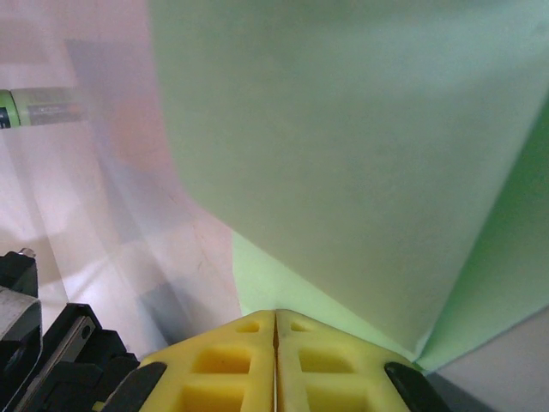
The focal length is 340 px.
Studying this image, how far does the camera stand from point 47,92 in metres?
0.26

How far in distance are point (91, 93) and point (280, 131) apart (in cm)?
14.6

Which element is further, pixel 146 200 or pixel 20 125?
pixel 20 125

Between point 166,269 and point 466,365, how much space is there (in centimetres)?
13.3

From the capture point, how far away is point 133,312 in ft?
0.79

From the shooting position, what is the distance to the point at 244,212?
0.317ft

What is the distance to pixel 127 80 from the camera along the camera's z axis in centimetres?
13.6

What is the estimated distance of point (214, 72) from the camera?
0.09 meters

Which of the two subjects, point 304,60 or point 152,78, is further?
point 152,78

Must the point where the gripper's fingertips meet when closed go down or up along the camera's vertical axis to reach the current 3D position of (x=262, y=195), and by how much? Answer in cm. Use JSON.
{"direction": "up", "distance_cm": 3.6}

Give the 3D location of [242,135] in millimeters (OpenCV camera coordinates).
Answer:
(-8, -18, 88)

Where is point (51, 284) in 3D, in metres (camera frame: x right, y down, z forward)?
(-0.420, 0.149, 0.632)

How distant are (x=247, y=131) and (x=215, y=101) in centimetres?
1.5

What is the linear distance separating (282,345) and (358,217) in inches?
1.22

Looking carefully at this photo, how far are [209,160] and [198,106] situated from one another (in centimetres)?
1.6

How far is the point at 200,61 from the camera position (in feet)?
0.30

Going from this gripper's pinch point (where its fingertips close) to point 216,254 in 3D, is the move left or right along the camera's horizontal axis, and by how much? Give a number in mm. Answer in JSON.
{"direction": "left", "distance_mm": 21}

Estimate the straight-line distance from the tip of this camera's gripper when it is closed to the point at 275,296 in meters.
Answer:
0.008

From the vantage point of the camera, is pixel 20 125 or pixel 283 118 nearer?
pixel 283 118

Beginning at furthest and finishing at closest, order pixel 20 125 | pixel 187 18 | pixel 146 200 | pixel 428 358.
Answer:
pixel 20 125 > pixel 146 200 > pixel 187 18 > pixel 428 358

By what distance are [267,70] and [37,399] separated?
5.89 inches

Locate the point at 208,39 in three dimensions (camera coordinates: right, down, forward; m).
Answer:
(-0.017, -0.044, 0.087)

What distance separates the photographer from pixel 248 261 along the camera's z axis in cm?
10.2

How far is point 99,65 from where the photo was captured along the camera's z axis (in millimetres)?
156

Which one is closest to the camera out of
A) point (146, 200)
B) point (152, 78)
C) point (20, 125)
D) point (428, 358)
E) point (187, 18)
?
point (428, 358)

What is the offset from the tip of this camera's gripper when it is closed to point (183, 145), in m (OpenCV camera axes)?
(-0.032, -0.054, 0.020)

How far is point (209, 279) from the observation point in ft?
0.41
